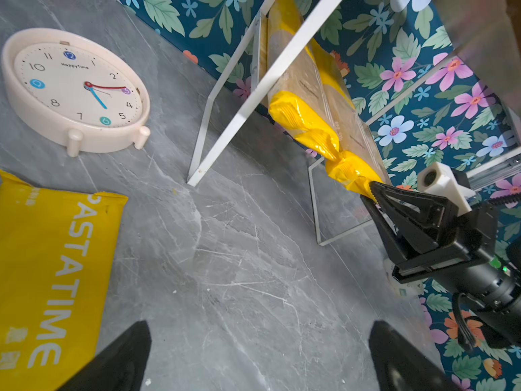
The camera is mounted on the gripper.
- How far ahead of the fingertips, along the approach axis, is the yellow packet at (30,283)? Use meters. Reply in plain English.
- The fingertips would come level with the yellow packet at (30,283) after a forward move of 0.060 meters.
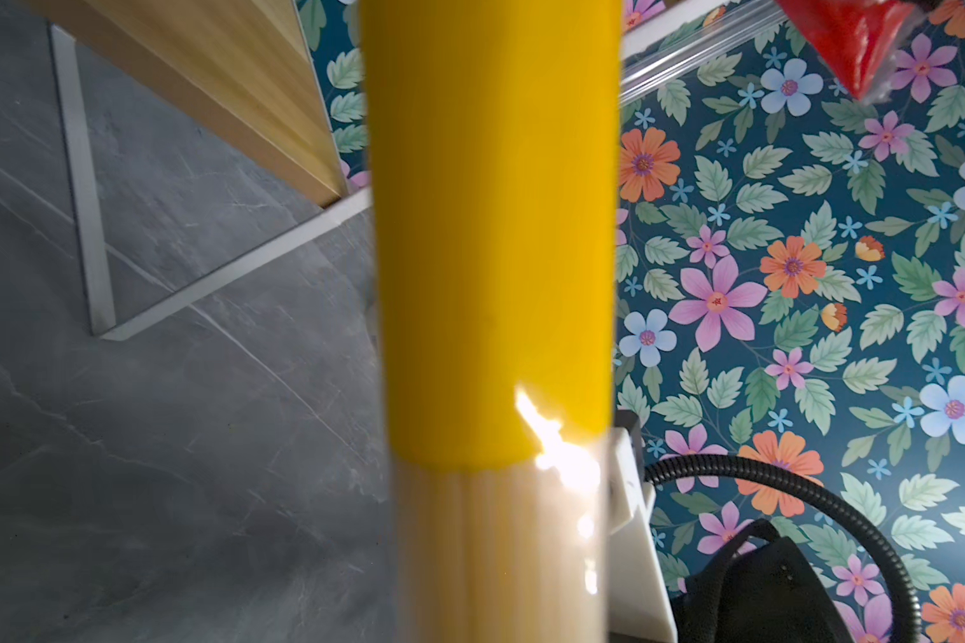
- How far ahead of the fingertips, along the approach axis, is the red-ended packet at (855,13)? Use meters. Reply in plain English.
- The fingertips would come level with the red-ended packet at (855,13) after a forward move of 0.078 meters.
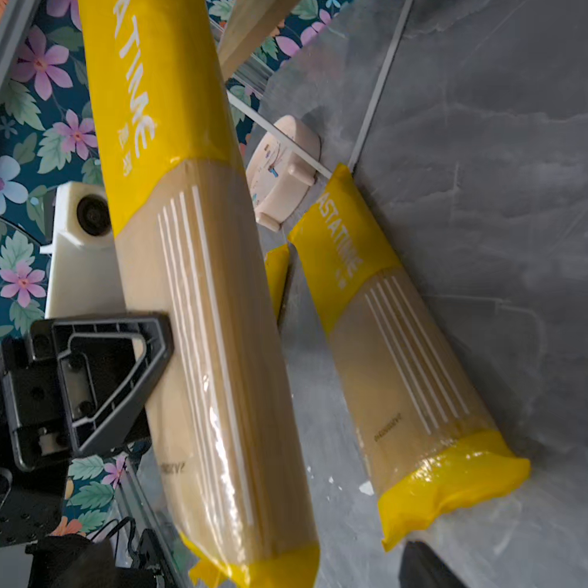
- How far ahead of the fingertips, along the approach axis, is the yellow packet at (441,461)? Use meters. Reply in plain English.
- The fingertips would come level with the yellow packet at (441,461) after a forward move of 0.093 meters.
